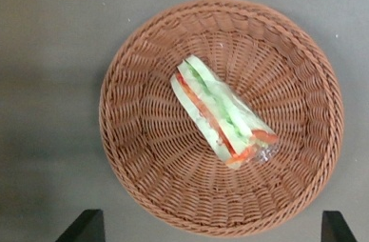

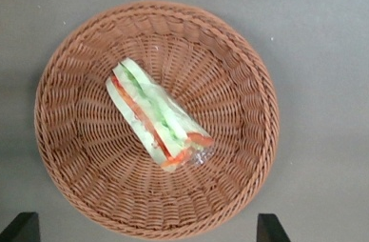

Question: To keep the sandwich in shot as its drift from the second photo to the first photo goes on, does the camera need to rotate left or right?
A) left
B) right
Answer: B

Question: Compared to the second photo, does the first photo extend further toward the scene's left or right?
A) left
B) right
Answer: A

